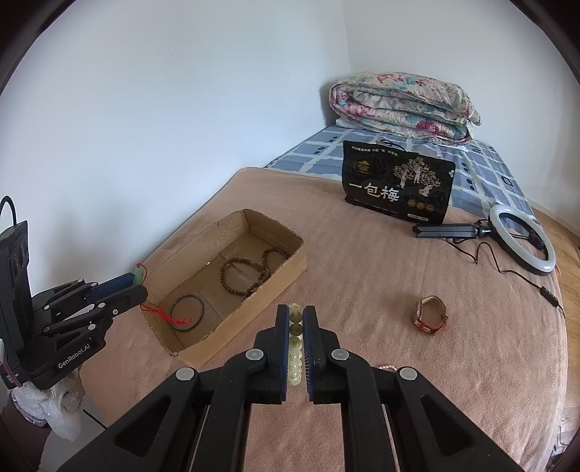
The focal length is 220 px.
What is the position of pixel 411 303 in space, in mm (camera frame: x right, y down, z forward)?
(186, 80, 306)

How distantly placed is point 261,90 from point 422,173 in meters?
0.582

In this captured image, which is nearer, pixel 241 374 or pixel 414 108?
pixel 241 374

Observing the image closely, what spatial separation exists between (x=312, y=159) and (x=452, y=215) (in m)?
0.496

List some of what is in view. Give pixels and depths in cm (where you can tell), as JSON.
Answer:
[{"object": "brown leather-strap wristwatch", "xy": [430, 314], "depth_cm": 28.3}, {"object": "thin dark bangle", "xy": [187, 312]}, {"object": "folded tripod", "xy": [450, 231], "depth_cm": 37.3}, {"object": "pale yellow-green beaded bracelet", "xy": [295, 344]}]

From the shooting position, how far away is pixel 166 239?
1.603 ft

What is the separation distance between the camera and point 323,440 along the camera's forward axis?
19.2 cm

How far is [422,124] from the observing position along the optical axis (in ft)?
2.564

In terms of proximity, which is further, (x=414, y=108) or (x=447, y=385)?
(x=414, y=108)

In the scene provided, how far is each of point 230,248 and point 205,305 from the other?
129mm

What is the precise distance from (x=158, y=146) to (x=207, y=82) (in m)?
0.222

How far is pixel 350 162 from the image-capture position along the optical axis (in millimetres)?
436

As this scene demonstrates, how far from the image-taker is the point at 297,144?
893 millimetres

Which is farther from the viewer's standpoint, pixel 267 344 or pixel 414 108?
pixel 414 108

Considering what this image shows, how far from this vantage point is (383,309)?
0.308 m

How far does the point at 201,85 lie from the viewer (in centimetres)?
42.2

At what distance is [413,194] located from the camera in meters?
0.389

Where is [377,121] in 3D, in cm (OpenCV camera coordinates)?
(41.4, -63.1, 88.4)
